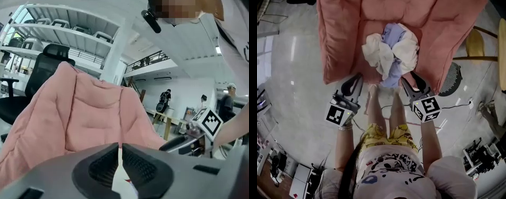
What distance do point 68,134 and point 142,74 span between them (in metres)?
5.673

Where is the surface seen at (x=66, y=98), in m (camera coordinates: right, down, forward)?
(-0.287, -0.008, 0.341)

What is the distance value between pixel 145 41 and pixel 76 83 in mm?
8007

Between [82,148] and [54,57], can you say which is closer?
[82,148]

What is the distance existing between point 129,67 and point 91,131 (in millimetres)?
7805

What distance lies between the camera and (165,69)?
3493 millimetres

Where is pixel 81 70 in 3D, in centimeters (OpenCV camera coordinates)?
(-31.0, -20.9, 50.9)

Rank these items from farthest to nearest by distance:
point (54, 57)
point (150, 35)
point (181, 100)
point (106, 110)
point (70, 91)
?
1. point (181, 100)
2. point (150, 35)
3. point (54, 57)
4. point (106, 110)
5. point (70, 91)

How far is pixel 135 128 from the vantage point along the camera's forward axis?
19.48 inches

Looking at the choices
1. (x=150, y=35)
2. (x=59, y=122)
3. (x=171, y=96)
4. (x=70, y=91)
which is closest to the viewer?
(x=59, y=122)

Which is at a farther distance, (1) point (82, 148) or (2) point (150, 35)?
(2) point (150, 35)

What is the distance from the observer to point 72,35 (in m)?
0.839

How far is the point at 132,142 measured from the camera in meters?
0.450

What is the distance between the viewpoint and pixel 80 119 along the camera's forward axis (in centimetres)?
39.4

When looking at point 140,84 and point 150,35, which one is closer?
point 150,35

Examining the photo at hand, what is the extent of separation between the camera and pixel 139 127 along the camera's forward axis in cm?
48.1

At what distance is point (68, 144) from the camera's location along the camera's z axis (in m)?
0.287

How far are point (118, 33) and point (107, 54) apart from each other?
0.440m

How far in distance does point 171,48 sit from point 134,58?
20.985ft

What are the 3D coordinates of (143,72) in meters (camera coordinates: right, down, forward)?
(1.224, -1.700, 4.904)

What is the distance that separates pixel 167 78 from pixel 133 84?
2.531 metres

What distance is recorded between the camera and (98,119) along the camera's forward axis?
0.474 m

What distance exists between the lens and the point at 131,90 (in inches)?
28.94
